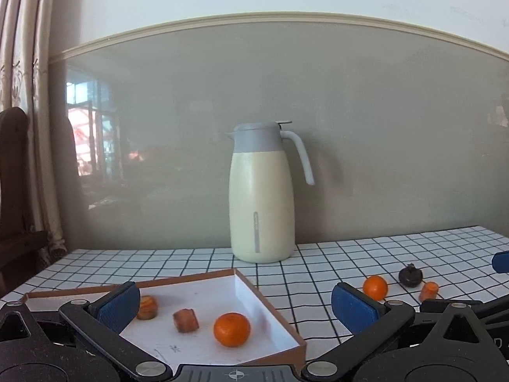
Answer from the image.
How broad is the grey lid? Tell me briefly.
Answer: Edge to edge, the grey lid spans 0.056 meters.
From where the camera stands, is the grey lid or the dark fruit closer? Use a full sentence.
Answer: Of the grey lid and the dark fruit, nearest the camera position is the dark fruit.
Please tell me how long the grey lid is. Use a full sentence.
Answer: The object referred to as the grey lid is roughly 0.092 meters long.
